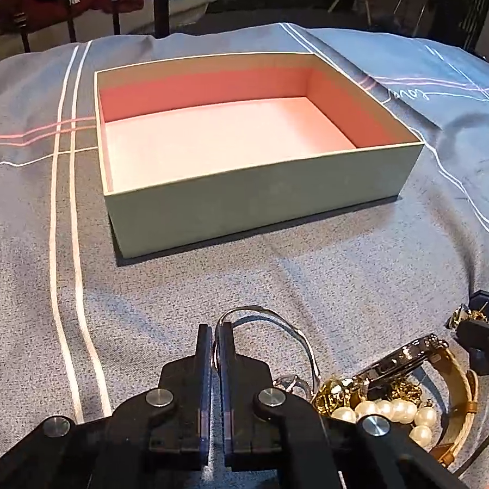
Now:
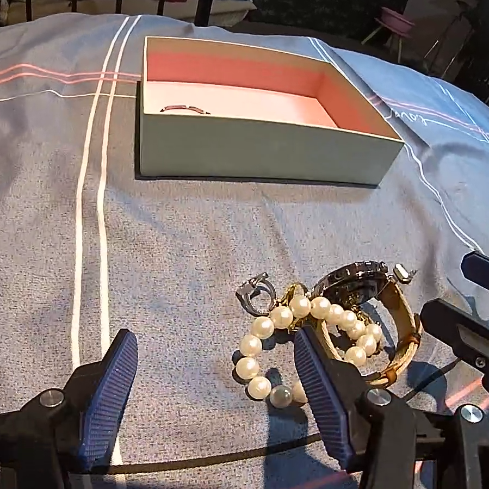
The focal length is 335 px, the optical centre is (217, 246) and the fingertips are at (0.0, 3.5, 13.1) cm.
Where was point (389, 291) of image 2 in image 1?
[439, 354]
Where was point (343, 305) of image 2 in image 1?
[397, 395]
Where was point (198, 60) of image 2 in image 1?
[163, 83]
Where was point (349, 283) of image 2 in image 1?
[401, 370]
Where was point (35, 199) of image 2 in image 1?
[9, 322]
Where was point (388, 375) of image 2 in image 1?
[445, 458]
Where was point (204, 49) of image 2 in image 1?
[167, 70]
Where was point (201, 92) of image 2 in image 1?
[174, 123]
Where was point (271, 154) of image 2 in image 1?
[274, 199]
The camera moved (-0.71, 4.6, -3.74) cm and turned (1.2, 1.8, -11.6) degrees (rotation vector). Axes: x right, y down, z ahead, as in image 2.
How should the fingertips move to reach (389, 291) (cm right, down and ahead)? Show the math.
In image 1: (439, 354)
Lens distortion: too large to triangulate
Estimated depth ≈ 15.4 cm
Right of the camera ≈ 8.8 cm
Down from the camera ≈ 2.3 cm
From the fingertips = (right, down, depth) - fingertips = (8.8, 2.3, 15.4) - (0.0, 3.5, 13.1) = (8.8, -1.2, 2.3) cm
Between the fingers? no
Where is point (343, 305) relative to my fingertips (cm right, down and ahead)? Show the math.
In image 1: (397, 395)
Lens distortion: too large to triangulate
Estimated depth ≈ 15.4 cm
Right of the camera ≈ 6.2 cm
Down from the camera ≈ 2.9 cm
From the fingertips = (right, down, depth) - fingertips = (6.2, 2.9, 15.4) - (0.0, 3.5, 13.1) = (6.2, -0.6, 2.3) cm
Between the fingers? no
